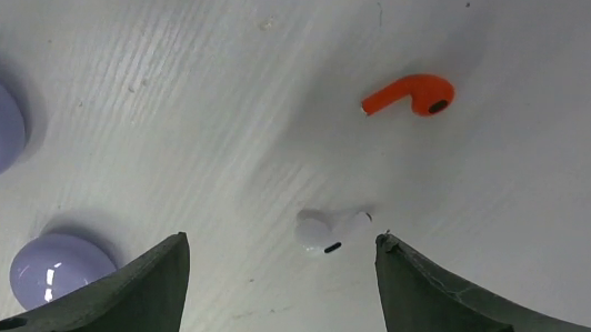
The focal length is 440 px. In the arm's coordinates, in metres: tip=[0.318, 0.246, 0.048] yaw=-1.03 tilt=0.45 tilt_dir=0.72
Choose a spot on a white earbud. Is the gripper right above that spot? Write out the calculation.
White earbud: at (316, 235)
Spot straight below the gripper: (290, 195)
Error right in the picture ~ 0.011 m
Error up in the picture ~ -0.020 m
Picture right, in the arm's axes = (cos(yaw), sin(yaw)) = (cos(-1.03), sin(-1.03)) = (0.515, -0.857)
Picture up, in the arm's axes = (-sin(yaw), cos(yaw)) = (0.857, 0.515)
Move = error right * picture right + error up * picture up = 0.011 * (0.515, -0.857) + (-0.020) * (0.857, 0.515) = (-0.011, -0.020) m
New position = tip + move = (0.318, 0.246) + (-0.011, -0.020) = (0.307, 0.226) m
Length of the move = sqrt((-0.011)**2 + (-0.020)**2) = 0.023 m
Lined up (within 0.02 m)? 0.023 >= 0.02, so no
